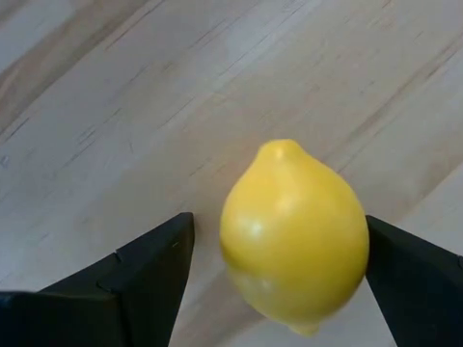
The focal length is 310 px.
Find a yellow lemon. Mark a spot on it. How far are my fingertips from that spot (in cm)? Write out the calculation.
Where the fingertips would meet: pixel (273, 231), depth ~ 11.0 cm
Yellow lemon: pixel (295, 234), depth ~ 7.6 cm
Ahead = object depth - fingertip depth = 7.6 - 11.0 = -3.4 cm
Right of the fingertips ~ 0.2 cm
Down from the fingertips ~ -0.5 cm
Total distance = sqrt(ahead**2 + right**2 + down**2) = sqrt((-3.4)**2 + 0.2**2 + (-0.5)**2) = 3.4 cm
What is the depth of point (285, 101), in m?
0.107
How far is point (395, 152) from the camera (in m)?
0.121
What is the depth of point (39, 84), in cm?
9.0
